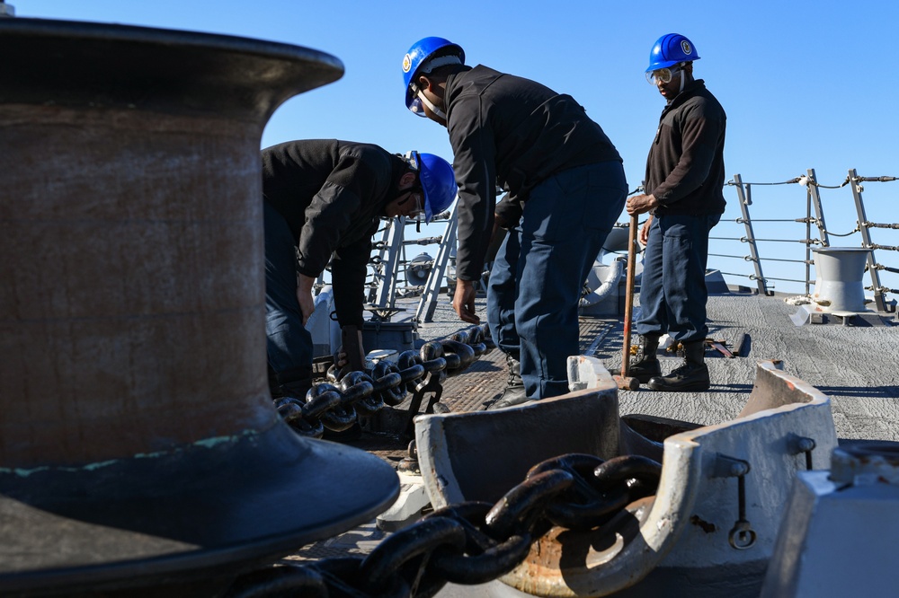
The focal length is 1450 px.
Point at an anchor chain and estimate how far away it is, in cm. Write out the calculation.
Position in the image: (383, 383)
Opposite edges: (286, 421), (491, 340)
Size in pixels = sqrt((491 - 286)^2 + (421 - 340)^2) = 220 px
Physical size ≈ 73.7 cm
Distance from the camera = focal length * physical size / size in pixels = 1450 * 73.7 / 220 = 485.8 cm
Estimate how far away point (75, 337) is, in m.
2.891
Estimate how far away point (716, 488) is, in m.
3.472
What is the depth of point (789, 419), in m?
3.664
